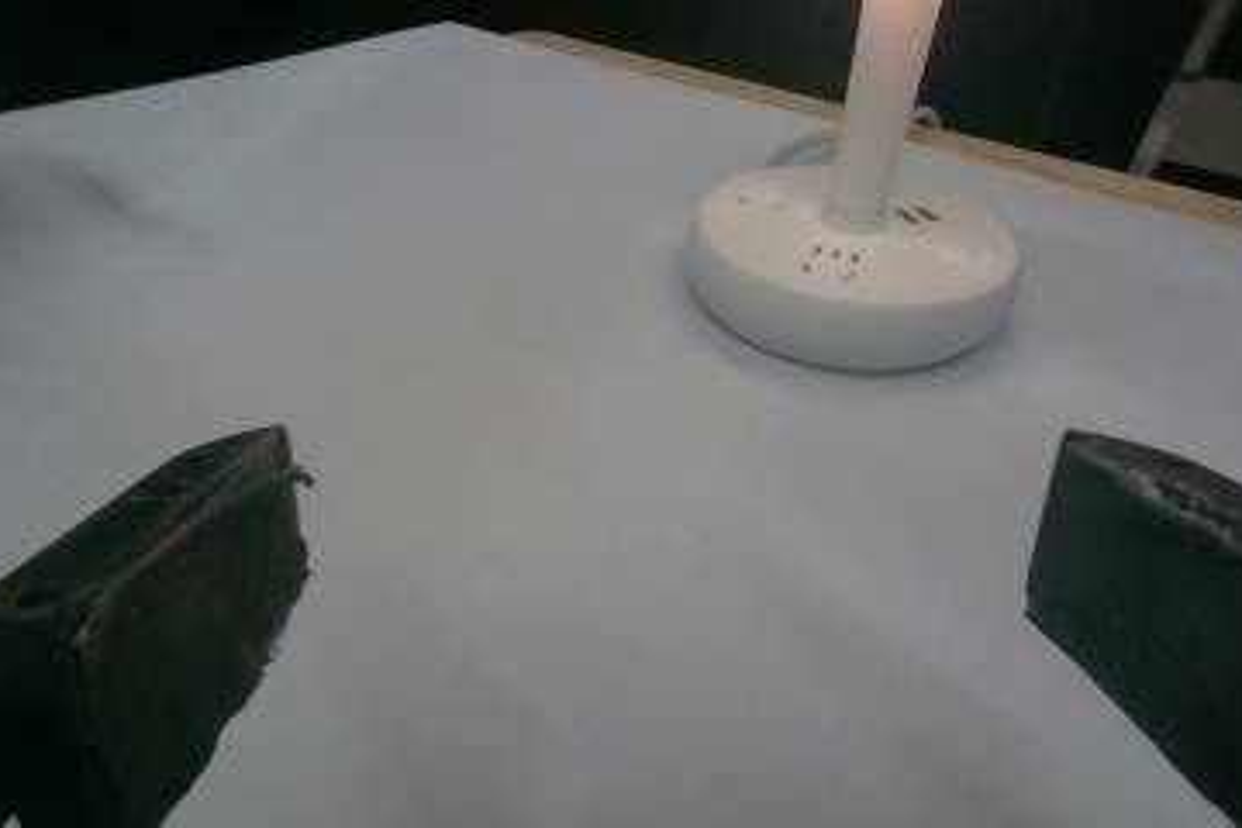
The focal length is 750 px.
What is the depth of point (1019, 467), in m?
0.219
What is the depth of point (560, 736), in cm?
15.7
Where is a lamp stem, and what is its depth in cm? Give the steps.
Location: (874, 163)
Opposite edges: (846, 105), (906, 120)
Apparent span = √((906 − 846)² + (120 − 105)²) = 62 px
Actual span ≈ 2.0 cm
Depth = focal length × actual span / apparent span = 750 × 2.0 / 62 = 24.2 cm
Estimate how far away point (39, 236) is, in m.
0.331
